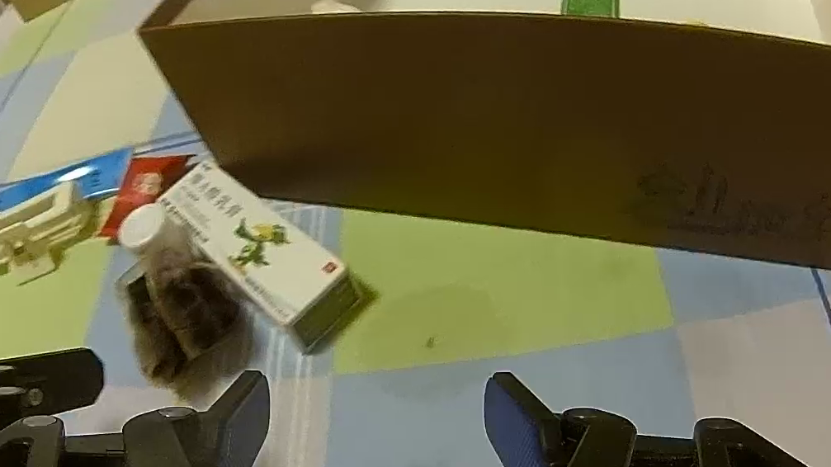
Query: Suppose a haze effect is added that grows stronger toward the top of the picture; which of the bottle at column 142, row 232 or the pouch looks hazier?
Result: The bottle
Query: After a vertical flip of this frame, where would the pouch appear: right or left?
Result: Left
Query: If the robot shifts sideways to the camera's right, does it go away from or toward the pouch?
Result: Away from
